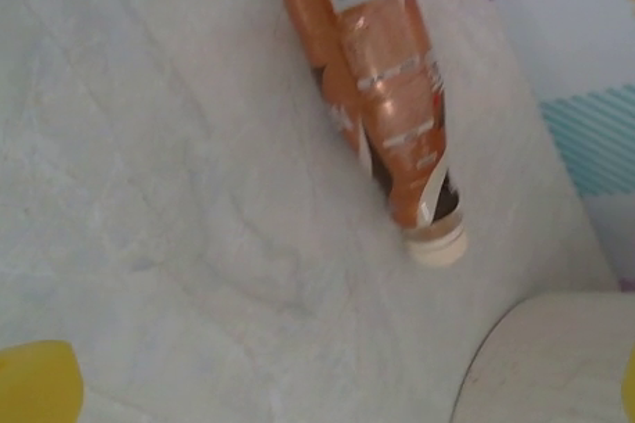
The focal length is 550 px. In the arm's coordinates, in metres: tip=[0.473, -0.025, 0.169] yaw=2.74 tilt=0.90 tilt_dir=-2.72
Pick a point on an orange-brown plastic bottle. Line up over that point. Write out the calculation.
Orange-brown plastic bottle: at (383, 86)
Going straight down, the gripper lands at: (95, 304)
Error right in the picture ~ 0.096 m
Error up in the picture ~ 0.089 m
Picture right, in the arm's axes = (cos(yaw), sin(yaw)) = (cos(2.74), sin(2.74)) = (-0.920, 0.391)
Picture up, in the arm's axes = (-sin(yaw), cos(yaw)) = (-0.391, -0.920)
Move = error right * picture right + error up * picture up = 0.096 * (-0.920, 0.391) + 0.089 * (-0.391, -0.920) = (-0.123, -0.044) m
New position = tip + move = (0.473, -0.025) + (-0.123, -0.044) = (0.350, -0.069) m
Length of the move = sqrt((-0.123)**2 + (-0.044)**2) = 0.131 m
Lined up already (within 0.02 m)? 0.131 >= 0.02, so no
